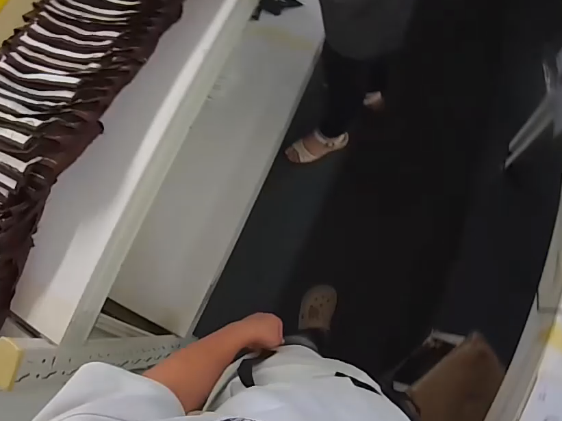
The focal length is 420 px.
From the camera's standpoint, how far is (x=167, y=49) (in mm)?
678

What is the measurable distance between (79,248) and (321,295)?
87.6cm

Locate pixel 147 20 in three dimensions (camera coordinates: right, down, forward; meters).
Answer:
(-0.209, -0.322, 0.629)

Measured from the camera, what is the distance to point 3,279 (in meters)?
0.549

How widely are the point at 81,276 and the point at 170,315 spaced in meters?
0.637

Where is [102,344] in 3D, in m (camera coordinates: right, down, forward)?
(-0.329, 0.257, 0.716)

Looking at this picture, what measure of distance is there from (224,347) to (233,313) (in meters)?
0.758

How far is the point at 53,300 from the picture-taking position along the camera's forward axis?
0.586 metres

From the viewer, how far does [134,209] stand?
0.649 meters

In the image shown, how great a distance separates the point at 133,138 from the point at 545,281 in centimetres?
83.1

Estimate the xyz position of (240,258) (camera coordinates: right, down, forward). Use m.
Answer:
(-0.127, 0.152, 1.332)

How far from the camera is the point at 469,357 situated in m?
0.883

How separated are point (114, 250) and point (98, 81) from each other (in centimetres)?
27.4

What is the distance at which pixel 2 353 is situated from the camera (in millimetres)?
466

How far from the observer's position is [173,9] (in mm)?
655

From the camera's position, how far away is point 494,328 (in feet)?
5.253

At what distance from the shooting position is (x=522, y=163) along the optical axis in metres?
1.334
